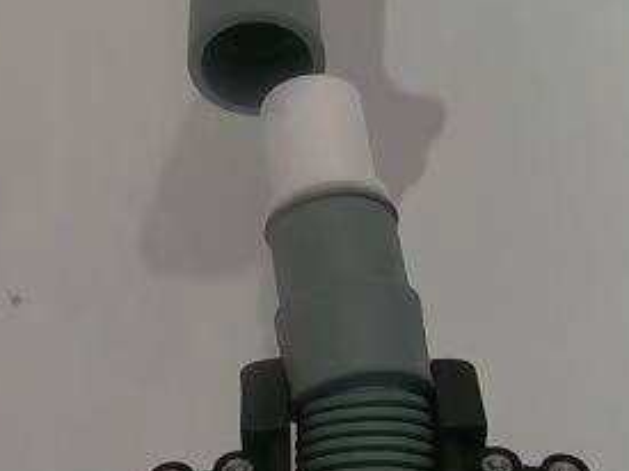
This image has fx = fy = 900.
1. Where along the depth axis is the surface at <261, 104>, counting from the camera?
19.2 centimetres
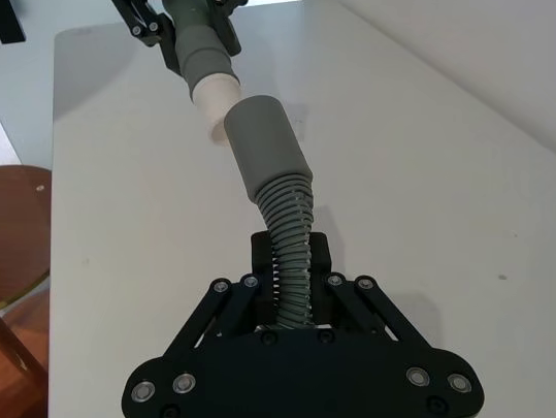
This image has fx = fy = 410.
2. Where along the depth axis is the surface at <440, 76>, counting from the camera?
56.9 centimetres
